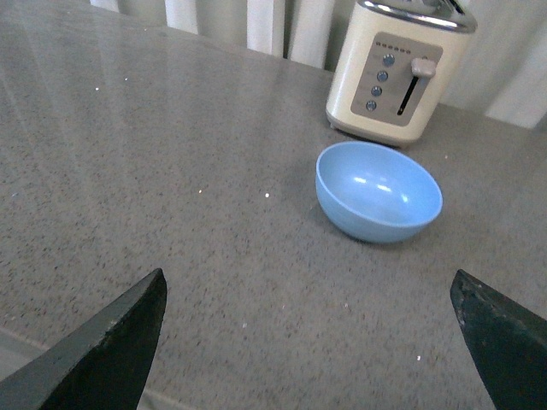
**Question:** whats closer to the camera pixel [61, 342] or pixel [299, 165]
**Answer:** pixel [61, 342]

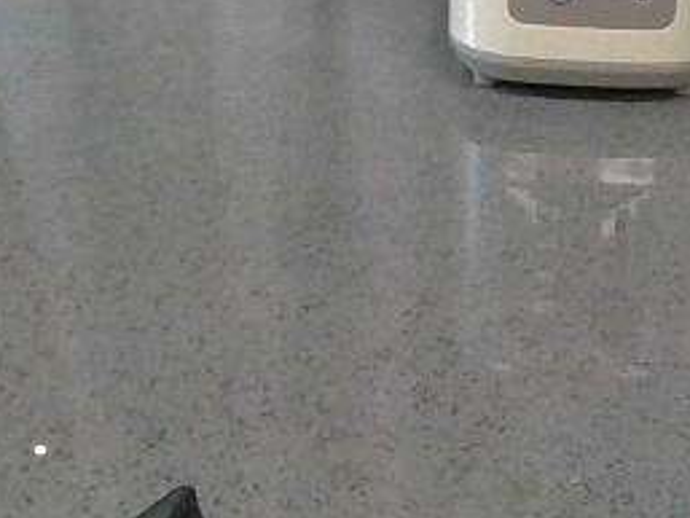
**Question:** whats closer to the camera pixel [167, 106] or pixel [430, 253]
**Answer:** pixel [430, 253]

